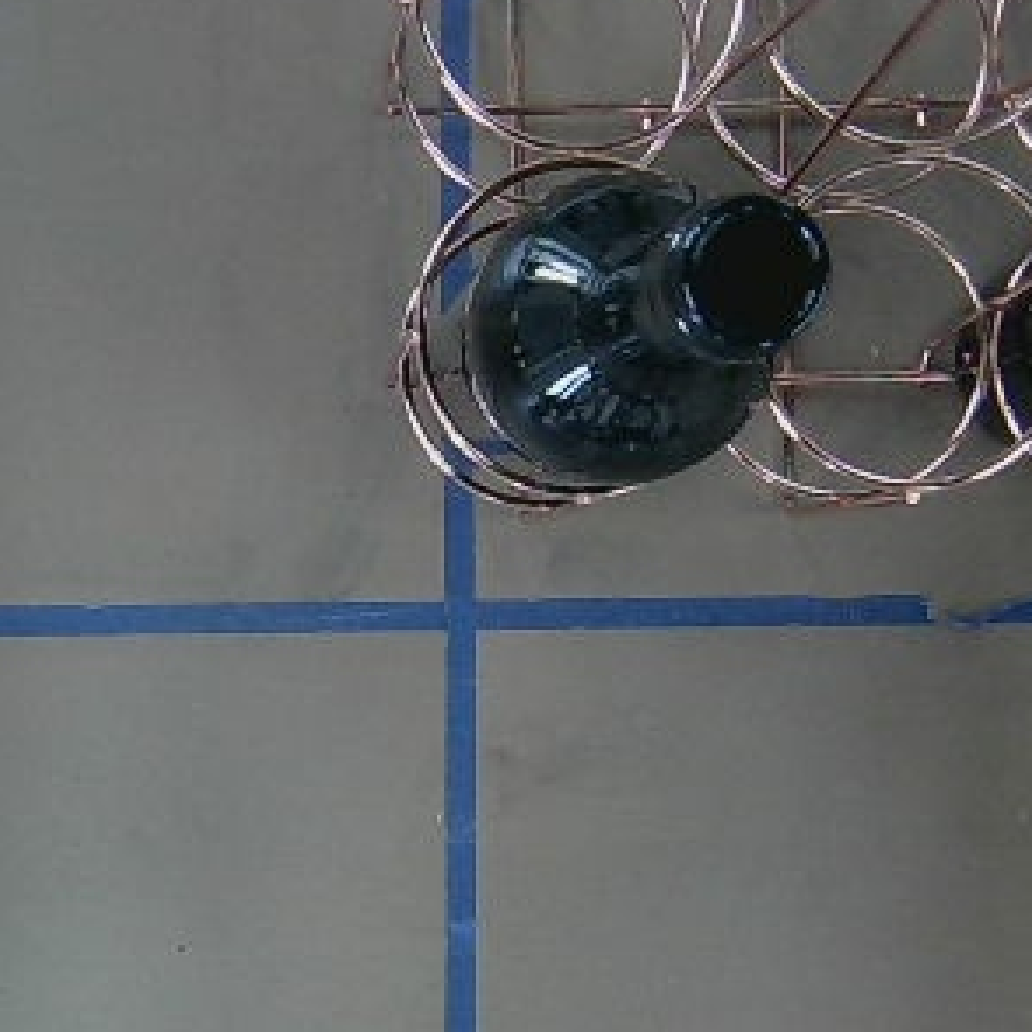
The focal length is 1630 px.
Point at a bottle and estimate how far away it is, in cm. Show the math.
Pixel: (631, 397)
Edge pixels: (499, 239), (759, 397)
Span in pixels = sqrt((759 - 499)^2 + (397 - 239)^2) = 304 px
Real span ≈ 6.9 cm
Depth = focal length * real span / span in pixels = 1630 * 6.9 / 304 = 37.0 cm
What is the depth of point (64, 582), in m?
0.53
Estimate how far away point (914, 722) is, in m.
0.54
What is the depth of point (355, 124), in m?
0.53
